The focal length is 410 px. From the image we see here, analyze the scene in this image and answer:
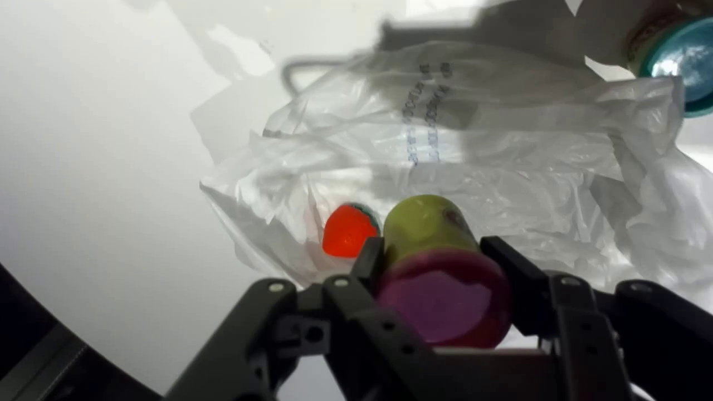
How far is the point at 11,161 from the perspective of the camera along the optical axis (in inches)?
16.49

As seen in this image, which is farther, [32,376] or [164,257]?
[32,376]

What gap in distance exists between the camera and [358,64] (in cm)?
28.2

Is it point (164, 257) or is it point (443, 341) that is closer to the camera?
point (443, 341)

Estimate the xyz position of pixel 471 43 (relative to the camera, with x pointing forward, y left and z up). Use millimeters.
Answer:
(269, -73, 106)

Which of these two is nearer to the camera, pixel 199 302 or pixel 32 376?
pixel 199 302

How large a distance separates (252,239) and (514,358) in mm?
234

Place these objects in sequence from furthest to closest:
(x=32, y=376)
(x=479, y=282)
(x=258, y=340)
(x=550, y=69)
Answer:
(x=32, y=376), (x=550, y=69), (x=479, y=282), (x=258, y=340)

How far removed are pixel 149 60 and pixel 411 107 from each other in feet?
0.72

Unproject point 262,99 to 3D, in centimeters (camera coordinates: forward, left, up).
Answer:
(32.4, 7.7, 8.3)

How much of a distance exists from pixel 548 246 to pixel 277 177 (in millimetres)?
216

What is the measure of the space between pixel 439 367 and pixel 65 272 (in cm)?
56.3

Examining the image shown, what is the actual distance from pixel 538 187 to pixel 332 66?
0.18 m

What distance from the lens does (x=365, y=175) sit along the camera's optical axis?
12.74 inches

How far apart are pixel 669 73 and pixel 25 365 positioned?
864mm

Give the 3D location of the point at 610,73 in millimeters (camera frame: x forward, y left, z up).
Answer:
(263, -161, 84)

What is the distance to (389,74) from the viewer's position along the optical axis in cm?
26.3

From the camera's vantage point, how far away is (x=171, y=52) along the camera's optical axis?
31.7 centimetres

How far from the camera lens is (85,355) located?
0.68 m

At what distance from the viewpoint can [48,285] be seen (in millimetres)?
520

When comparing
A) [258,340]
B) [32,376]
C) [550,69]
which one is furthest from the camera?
[32,376]

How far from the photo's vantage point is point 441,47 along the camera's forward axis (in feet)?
0.88

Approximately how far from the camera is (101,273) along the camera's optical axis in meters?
0.49
